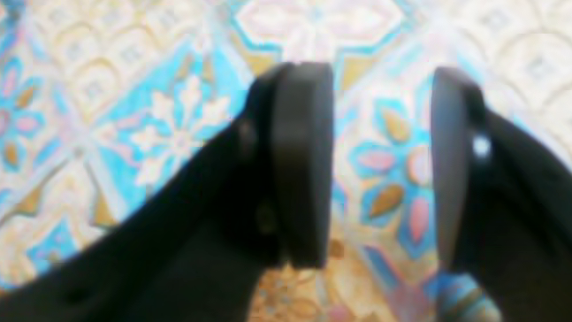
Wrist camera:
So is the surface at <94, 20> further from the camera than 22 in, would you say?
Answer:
nope
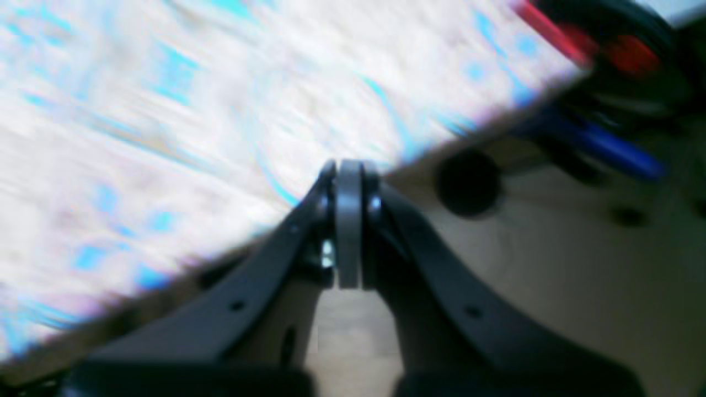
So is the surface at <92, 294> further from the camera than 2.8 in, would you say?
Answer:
yep
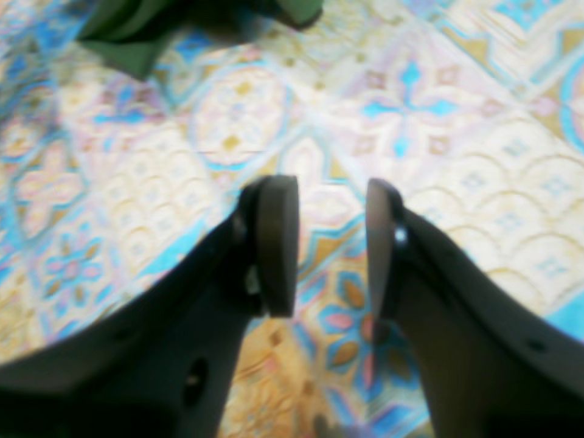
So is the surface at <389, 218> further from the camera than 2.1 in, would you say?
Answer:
yep
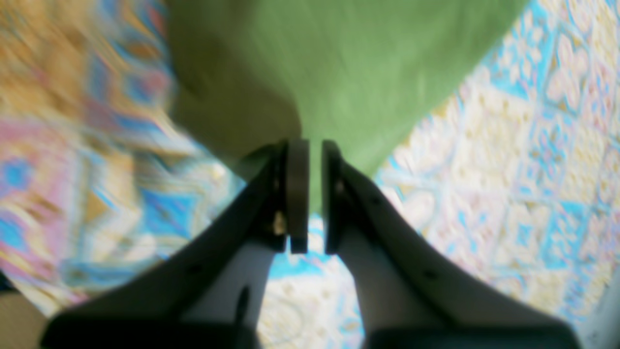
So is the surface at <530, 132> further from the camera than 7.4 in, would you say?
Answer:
yep
